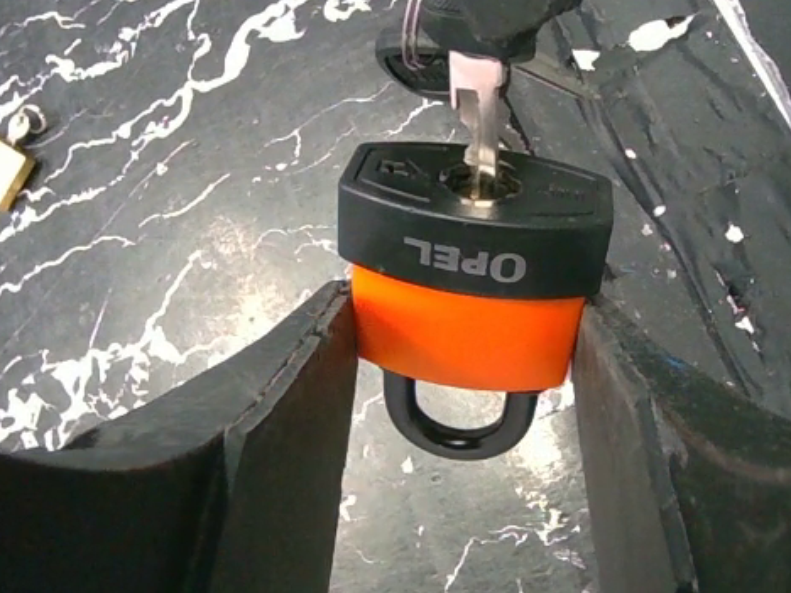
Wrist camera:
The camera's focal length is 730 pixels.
estimated width of the orange padlock	4 cm
distance camera to the silvery key	12 cm
